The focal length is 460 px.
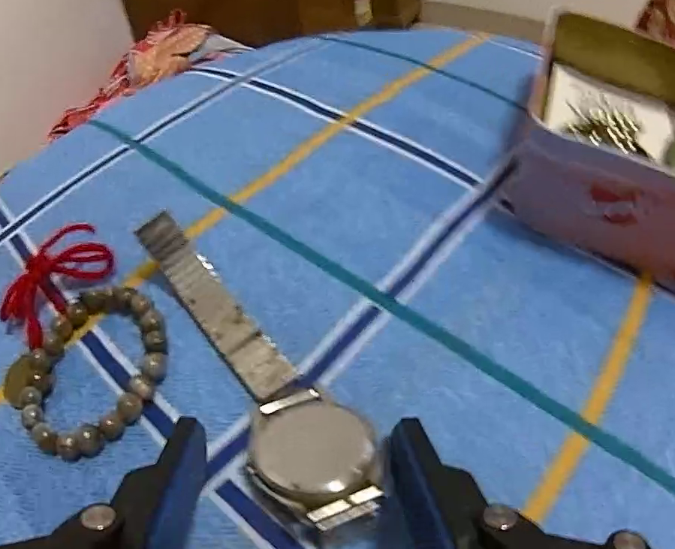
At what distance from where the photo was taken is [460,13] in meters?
1.833

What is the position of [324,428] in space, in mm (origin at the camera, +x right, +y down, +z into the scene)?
(-3, 41, 119)

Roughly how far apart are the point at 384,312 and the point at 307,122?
0.390 feet

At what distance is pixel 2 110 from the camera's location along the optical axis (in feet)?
2.771

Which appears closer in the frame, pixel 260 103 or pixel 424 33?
pixel 260 103

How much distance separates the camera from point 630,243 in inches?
6.06

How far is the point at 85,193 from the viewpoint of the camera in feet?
0.651

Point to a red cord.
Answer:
(49, 266)

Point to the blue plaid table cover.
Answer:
(379, 219)

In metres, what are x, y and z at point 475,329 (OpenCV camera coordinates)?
(0.046, 0.017, 0.146)

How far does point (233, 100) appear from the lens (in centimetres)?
24.2

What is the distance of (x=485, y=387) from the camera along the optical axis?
0.435 ft

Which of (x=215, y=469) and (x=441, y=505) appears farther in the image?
(x=215, y=469)

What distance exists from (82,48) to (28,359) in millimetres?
1229

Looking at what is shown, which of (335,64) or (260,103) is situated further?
(335,64)

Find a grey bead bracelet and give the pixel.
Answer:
[94,369]

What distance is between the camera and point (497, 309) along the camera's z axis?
0.151 meters

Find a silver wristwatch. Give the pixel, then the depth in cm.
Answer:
[314, 461], 11.1 cm

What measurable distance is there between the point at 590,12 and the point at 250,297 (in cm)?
217.4

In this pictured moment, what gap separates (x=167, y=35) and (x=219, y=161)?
0.978 metres

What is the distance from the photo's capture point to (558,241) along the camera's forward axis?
17.1 centimetres
